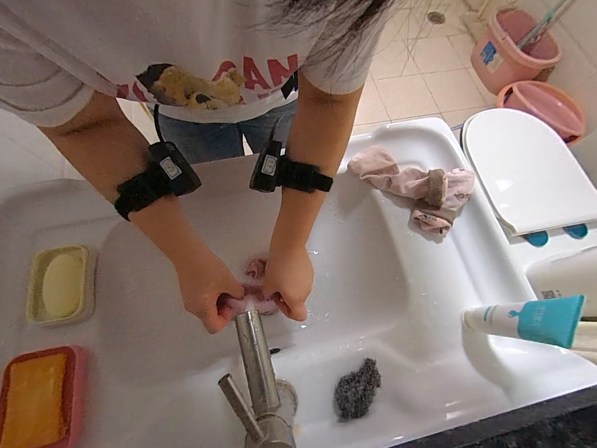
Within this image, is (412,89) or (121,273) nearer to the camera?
(121,273)

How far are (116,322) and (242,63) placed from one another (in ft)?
1.36

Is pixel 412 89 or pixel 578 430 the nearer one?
pixel 578 430

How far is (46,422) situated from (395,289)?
52.6cm

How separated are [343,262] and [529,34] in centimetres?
185.3

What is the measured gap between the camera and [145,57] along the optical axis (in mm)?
239

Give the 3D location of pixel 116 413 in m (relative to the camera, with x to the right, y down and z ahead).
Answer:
(-0.245, 0.255, 0.360)

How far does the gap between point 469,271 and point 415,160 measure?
22.6 centimetres

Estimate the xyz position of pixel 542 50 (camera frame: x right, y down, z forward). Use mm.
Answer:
(1307, -929, 1434)

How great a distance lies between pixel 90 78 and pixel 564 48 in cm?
218.7

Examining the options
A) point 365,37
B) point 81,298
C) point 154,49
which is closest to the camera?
point 154,49

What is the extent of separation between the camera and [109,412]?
14.09 inches

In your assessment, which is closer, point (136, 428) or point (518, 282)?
point (136, 428)

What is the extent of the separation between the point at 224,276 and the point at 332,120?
0.25 meters

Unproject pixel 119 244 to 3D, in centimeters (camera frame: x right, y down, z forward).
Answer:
(-30.8, 3.6, 46.0)

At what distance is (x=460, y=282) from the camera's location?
0.45 m

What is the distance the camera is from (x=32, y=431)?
33.4 centimetres

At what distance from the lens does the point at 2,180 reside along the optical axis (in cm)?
46.4

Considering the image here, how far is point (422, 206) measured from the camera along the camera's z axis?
1.526 ft

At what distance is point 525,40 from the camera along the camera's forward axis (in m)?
1.48

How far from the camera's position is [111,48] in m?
0.22

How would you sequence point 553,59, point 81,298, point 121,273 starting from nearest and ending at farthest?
point 81,298 < point 121,273 < point 553,59

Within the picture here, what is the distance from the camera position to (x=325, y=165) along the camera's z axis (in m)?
0.36
